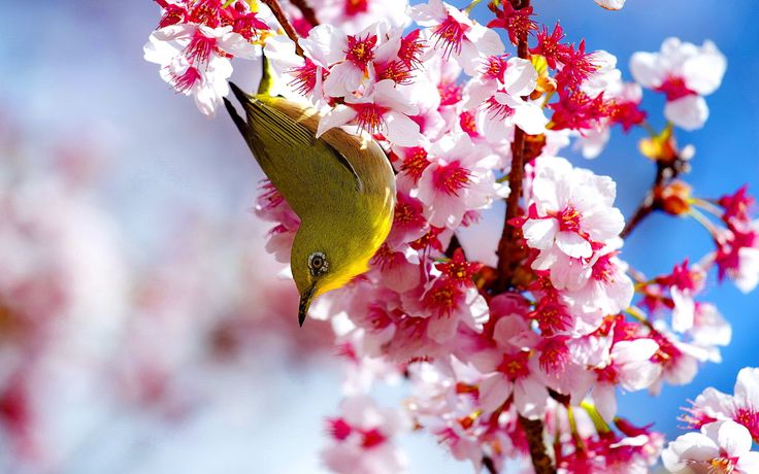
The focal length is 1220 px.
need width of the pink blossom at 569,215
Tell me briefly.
Around 39 millimetres across.
